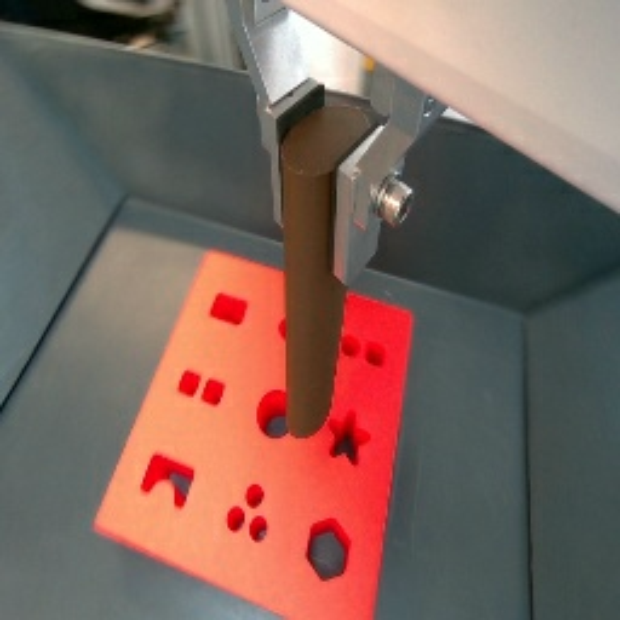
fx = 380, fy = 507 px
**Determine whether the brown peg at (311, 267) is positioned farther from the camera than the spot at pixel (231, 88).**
No

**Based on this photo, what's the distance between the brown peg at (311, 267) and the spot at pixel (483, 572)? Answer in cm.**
31.2 centimetres

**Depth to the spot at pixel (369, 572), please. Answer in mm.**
289 millimetres

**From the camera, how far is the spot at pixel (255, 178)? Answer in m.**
0.454 metres

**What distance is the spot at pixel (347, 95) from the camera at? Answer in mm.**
382 millimetres

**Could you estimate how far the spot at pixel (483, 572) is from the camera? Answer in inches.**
13.1 inches

